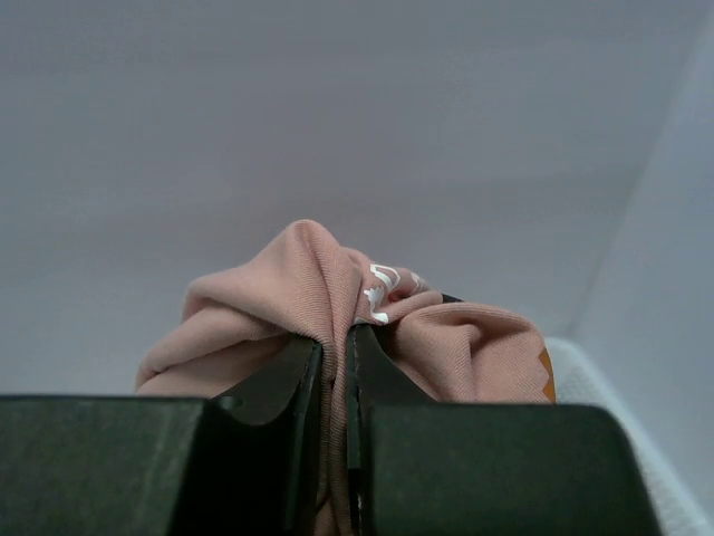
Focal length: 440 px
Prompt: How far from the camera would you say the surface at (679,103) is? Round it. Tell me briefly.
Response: Approximately 17 inches.

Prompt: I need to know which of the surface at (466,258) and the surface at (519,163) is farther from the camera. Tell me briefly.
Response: The surface at (466,258), it's more distant.

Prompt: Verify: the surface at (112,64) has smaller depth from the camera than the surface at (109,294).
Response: yep

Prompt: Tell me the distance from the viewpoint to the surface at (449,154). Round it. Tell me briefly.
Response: Depth: 17 inches.

